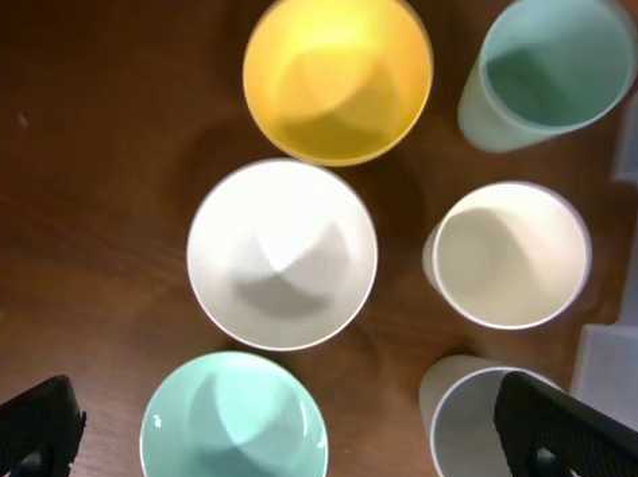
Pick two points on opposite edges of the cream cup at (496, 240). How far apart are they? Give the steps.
Real span: about 7.5 cm
Edges: (458, 202), (565, 309)
Apparent span = sqrt((565 - 458)^2 + (309 - 202)^2) = 151 px
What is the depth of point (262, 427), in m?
0.316
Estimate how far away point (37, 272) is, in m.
0.342
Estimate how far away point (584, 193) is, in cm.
30.3
